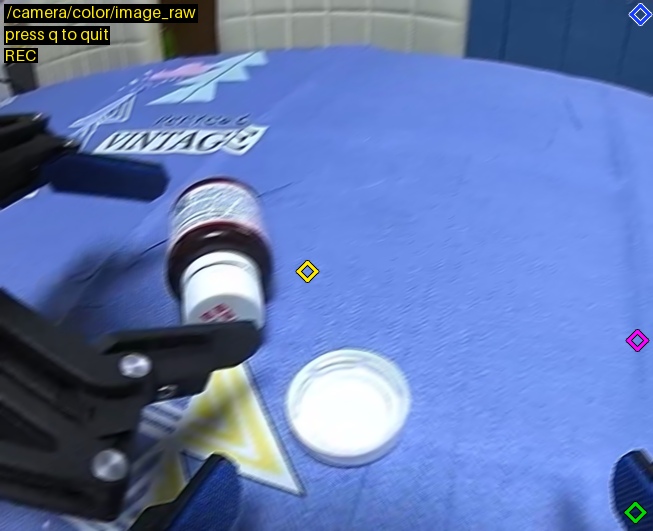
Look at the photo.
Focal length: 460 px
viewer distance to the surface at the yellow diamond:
20.9 centimetres
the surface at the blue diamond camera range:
194.5 centimetres
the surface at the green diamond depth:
7.7 centimetres
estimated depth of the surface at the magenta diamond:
15.5 centimetres
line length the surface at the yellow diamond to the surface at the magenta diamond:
14.8 centimetres
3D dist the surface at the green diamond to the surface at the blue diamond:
298.5 centimetres
